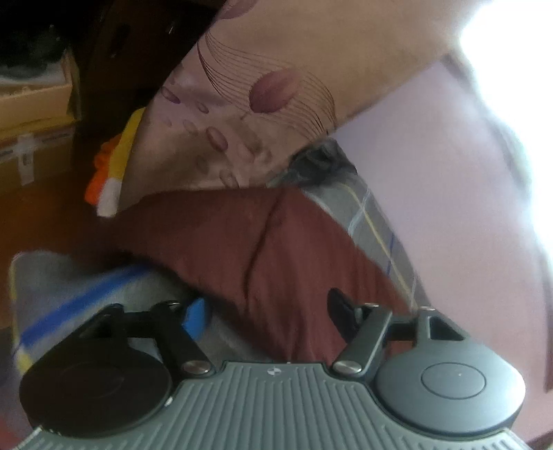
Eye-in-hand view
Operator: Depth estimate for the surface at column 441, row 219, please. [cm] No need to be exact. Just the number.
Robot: 47
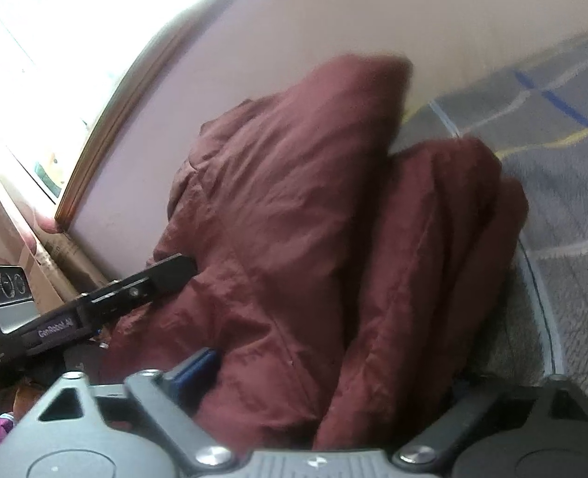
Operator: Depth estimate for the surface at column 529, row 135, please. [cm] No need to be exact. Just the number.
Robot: 23
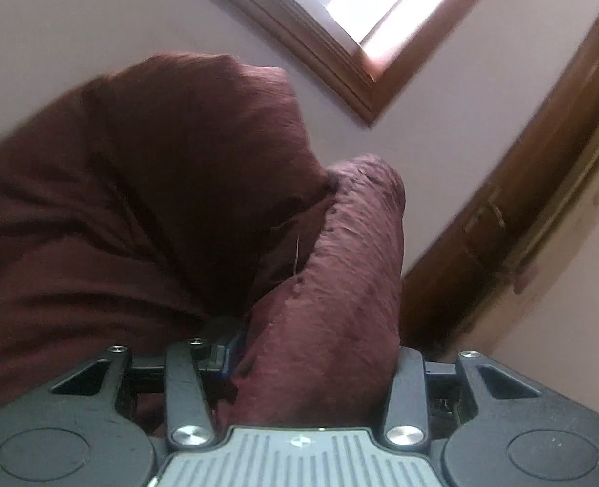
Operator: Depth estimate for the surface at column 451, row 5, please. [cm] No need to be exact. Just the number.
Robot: 58
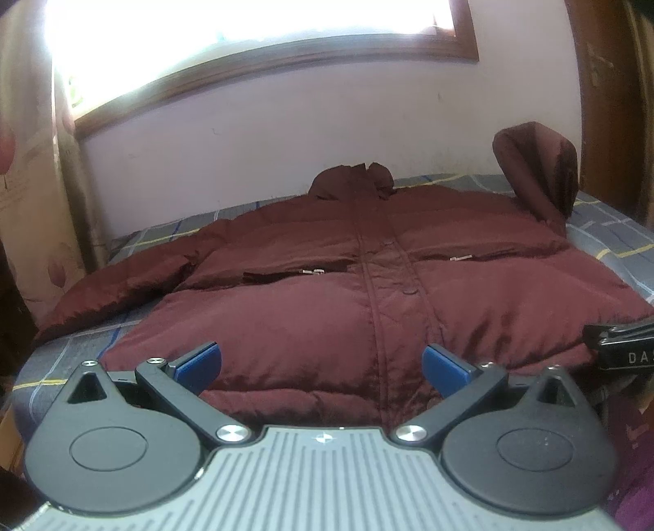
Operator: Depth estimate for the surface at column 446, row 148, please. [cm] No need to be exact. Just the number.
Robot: 76
